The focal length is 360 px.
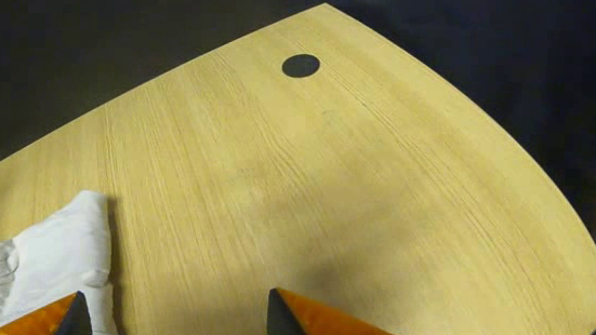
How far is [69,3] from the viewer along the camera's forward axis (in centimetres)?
34.3

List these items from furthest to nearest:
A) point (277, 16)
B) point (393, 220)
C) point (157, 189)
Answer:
1. point (277, 16)
2. point (157, 189)
3. point (393, 220)

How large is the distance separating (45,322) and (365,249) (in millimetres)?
283

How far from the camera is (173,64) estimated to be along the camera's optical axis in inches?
20.98

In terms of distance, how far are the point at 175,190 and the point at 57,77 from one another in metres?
0.295

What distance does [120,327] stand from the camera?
0.943 feet

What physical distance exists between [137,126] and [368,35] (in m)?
0.410

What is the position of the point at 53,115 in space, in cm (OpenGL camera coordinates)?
(-40.4, 10.1, -46.9)

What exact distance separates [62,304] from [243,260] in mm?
225

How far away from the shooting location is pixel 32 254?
327 millimetres

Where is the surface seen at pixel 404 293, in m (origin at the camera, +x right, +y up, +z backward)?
(0.108, -0.128, -0.294)

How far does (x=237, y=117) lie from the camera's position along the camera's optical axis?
1.491ft

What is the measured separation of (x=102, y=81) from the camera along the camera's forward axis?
18.84 inches

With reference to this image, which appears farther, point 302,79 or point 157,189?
point 302,79

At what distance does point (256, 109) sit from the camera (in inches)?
18.04

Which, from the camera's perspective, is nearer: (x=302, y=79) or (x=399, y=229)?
(x=399, y=229)

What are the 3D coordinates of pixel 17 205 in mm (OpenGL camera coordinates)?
(-424, -77, -405)

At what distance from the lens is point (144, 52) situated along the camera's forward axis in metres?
0.482

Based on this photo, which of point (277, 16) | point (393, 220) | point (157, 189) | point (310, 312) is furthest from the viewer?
point (277, 16)

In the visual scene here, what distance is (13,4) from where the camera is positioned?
0.291 metres

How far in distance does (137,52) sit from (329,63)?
30.0 centimetres

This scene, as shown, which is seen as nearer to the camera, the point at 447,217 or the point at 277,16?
the point at 447,217

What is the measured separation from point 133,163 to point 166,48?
0.752 feet
